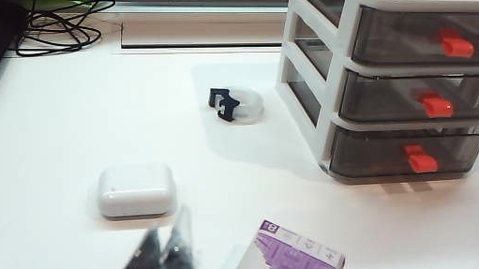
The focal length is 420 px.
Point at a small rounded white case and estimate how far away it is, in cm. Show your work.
Location: (137, 189)
Edge pixels: (97, 194), (176, 188)
Apparent span = √((176 − 97)² + (194 − 188)²) = 79 px
Physical span ≈ 5.6 cm
Depth = focal length × physical span / apparent span = 420 × 5.6 / 79 = 29.8 cm
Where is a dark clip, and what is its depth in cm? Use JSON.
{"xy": [232, 103], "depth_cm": 42.3}
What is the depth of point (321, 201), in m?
0.332
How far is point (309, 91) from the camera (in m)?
0.414
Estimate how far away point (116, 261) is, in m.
0.274
